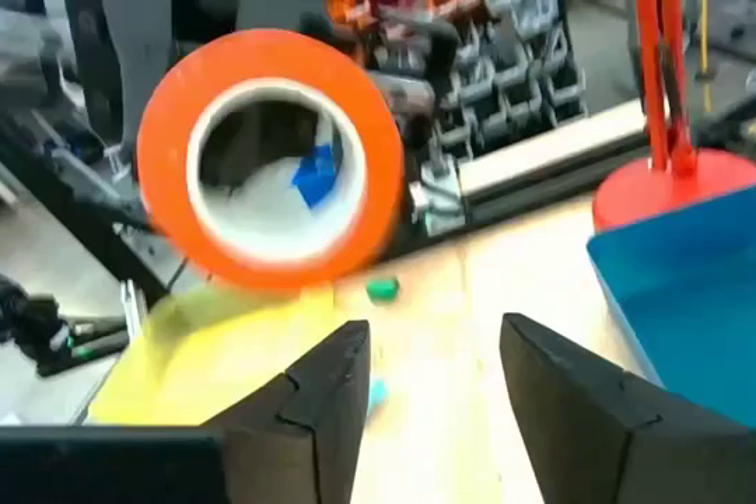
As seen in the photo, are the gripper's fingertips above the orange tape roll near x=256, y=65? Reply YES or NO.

NO

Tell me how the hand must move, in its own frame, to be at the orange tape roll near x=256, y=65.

left: 41 mm, up: 60 mm and forward: 14 mm

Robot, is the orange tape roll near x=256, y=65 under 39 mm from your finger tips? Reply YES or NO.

NO

